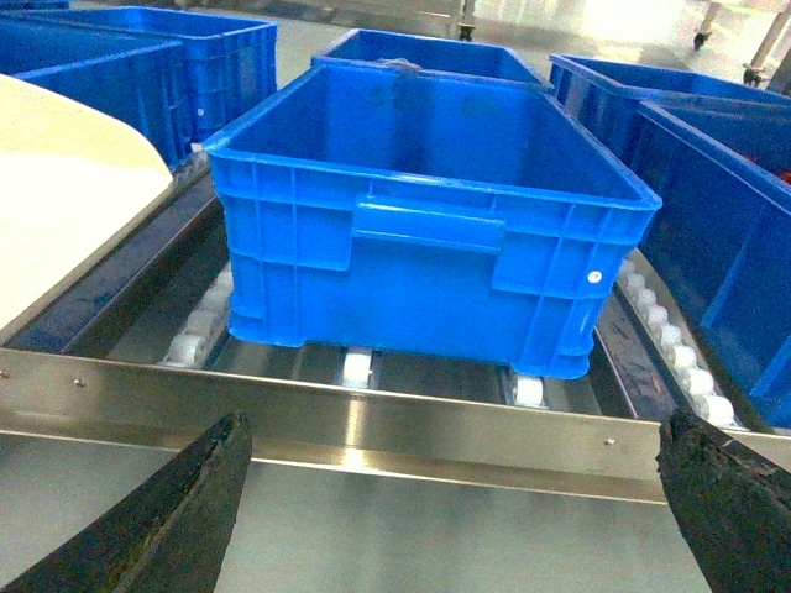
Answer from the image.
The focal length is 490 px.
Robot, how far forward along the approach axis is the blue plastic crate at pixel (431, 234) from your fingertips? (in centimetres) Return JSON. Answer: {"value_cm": 24.0}
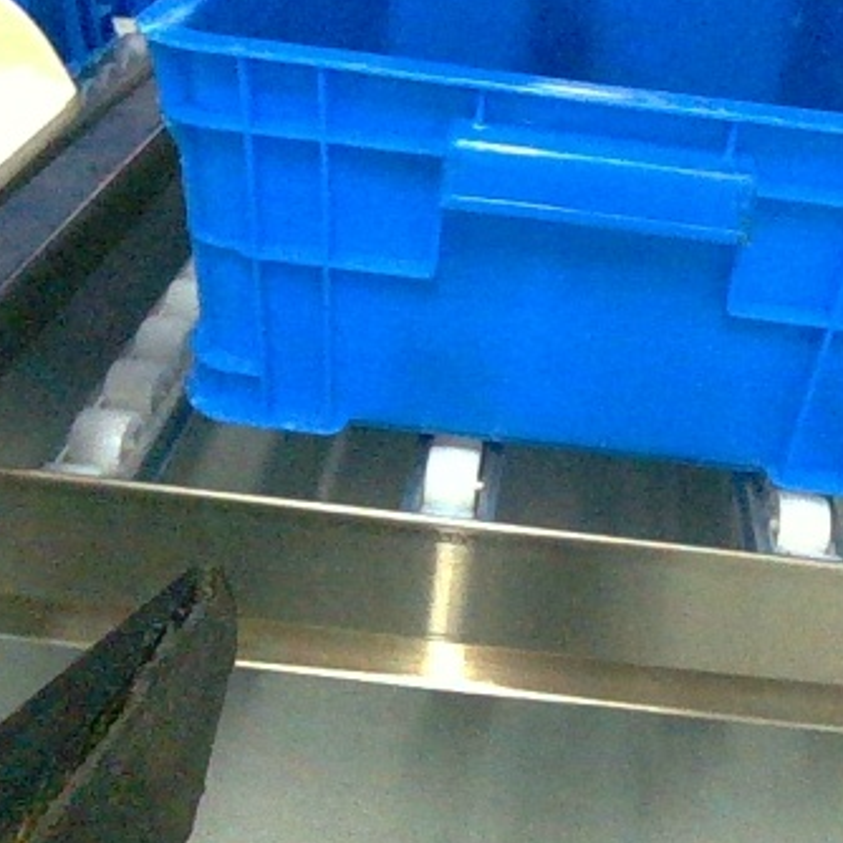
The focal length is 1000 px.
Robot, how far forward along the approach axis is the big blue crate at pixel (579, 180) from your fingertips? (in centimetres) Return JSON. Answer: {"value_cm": 23.9}
